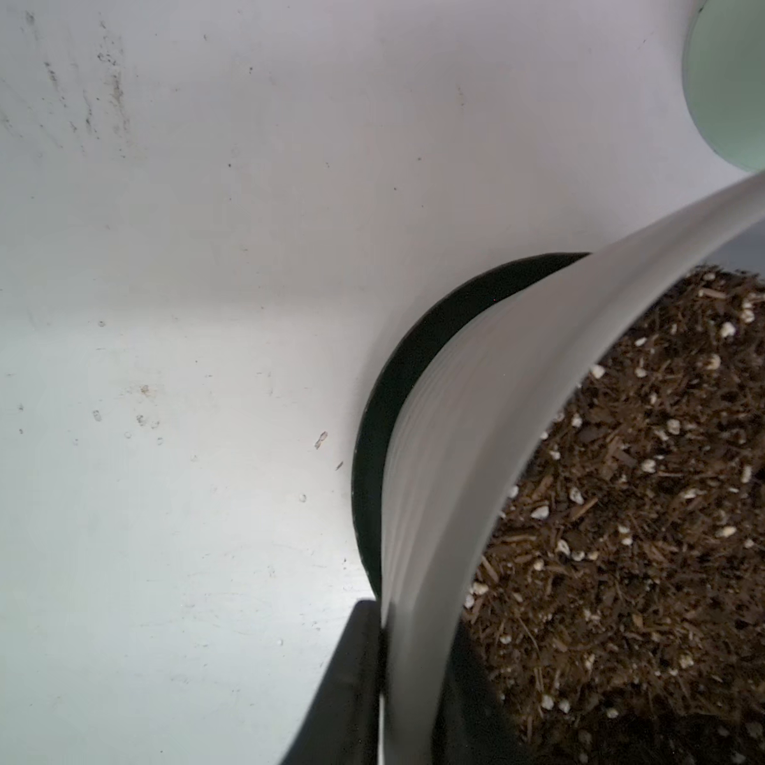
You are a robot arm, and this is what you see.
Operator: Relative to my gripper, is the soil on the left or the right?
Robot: right
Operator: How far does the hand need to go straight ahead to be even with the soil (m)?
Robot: 0.037 m
